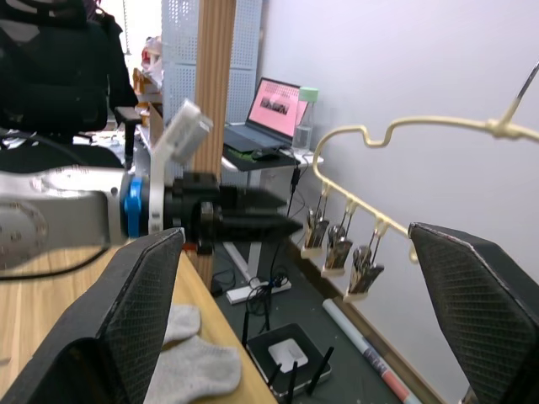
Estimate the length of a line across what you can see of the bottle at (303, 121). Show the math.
Real size ≈ 23.8 cm
Opposite edges: (300, 149), (309, 88)
Size in pixels = √((309 − 300)² + (149 − 88)²) = 62 px
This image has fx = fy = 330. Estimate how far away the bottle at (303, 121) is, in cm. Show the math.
Distance from the camera = focal length × real size / size in pixels = 330 × 23.8 / 62 = 126.7 cm
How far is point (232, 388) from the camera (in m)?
0.372
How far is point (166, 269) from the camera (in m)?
0.090
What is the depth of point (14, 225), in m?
0.212
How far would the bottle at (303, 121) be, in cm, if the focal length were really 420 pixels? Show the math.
Distance from the camera = focal length × real size / size in pixels = 420 × 23.8 / 62 = 161.2 cm
